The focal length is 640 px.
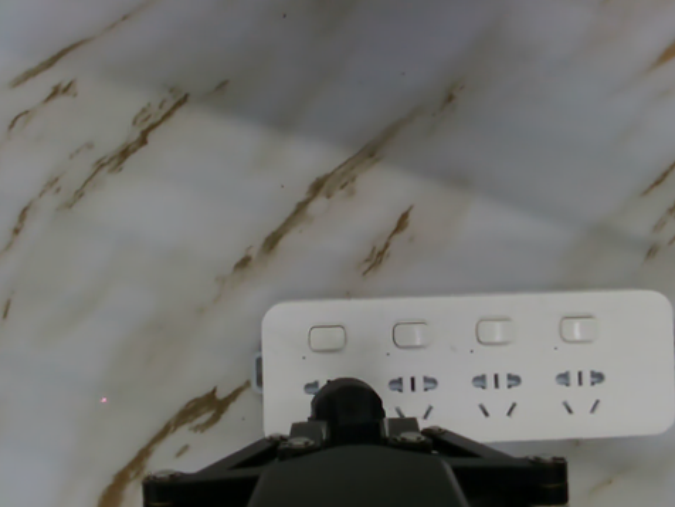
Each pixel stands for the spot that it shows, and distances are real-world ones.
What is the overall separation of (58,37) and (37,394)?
0.186 metres

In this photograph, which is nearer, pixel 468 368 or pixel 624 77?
pixel 468 368

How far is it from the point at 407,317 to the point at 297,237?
7.5cm

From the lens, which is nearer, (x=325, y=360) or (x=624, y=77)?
(x=325, y=360)

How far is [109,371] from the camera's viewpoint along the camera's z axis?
0.340m

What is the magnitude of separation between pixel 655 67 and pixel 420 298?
0.602 feet

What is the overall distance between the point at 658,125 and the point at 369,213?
164 millimetres

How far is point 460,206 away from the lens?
34.2 cm

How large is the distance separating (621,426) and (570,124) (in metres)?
0.159

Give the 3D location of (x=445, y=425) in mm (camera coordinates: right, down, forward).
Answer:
(53, 84, 312)

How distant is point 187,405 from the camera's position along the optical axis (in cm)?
33.9

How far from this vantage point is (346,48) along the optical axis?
0.345m

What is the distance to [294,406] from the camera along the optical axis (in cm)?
31.2

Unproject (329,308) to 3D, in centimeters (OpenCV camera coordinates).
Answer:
(-0.4, 2.7, 31.3)

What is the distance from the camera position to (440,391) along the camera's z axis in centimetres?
31.2

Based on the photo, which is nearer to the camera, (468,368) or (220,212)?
(468,368)

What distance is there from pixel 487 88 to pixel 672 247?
13.2 centimetres

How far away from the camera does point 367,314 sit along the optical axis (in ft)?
1.026

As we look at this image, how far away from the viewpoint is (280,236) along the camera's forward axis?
34.2 centimetres

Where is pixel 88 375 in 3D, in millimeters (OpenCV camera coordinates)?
(-130, 64, 340)

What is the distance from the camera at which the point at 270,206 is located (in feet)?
1.124
